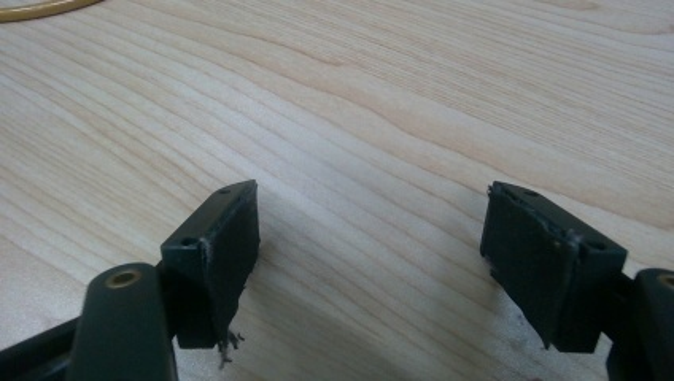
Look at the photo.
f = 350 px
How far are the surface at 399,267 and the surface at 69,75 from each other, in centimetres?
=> Somewhere around 15.6 centimetres.
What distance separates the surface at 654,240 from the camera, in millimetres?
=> Looks like 111 millimetres.
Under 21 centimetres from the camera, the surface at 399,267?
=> Yes
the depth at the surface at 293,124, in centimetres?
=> 13.3 centimetres or so.
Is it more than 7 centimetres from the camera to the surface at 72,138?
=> Yes
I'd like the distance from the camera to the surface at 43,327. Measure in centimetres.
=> I'd say 9.7 centimetres.
